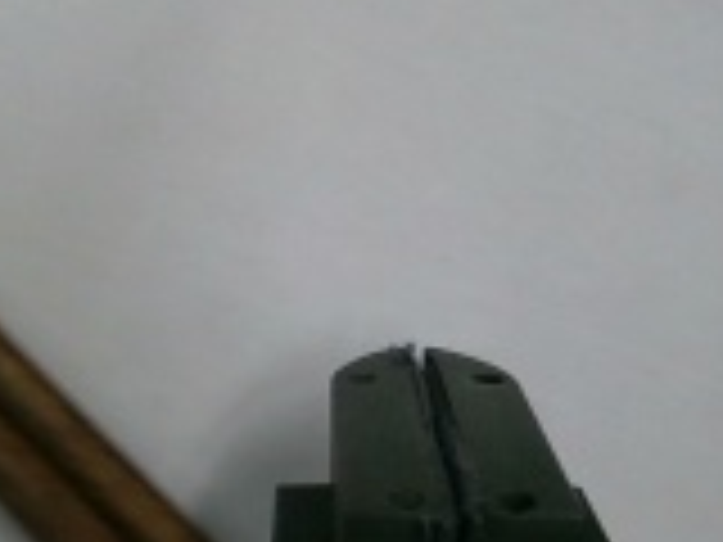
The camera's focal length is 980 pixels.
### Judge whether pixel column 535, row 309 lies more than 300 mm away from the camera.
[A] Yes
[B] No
B

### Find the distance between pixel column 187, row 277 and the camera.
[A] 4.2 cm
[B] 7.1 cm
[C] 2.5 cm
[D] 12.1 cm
D

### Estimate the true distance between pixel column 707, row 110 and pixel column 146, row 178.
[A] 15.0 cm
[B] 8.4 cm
B

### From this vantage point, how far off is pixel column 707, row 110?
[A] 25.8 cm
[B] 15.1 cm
B

